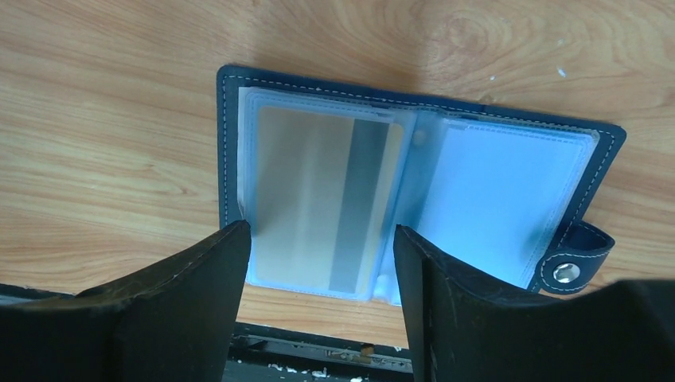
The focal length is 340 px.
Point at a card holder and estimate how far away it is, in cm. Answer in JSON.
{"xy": [353, 159], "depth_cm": 13.3}
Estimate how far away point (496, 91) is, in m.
0.129
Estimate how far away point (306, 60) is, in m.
0.126
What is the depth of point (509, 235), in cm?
14.7
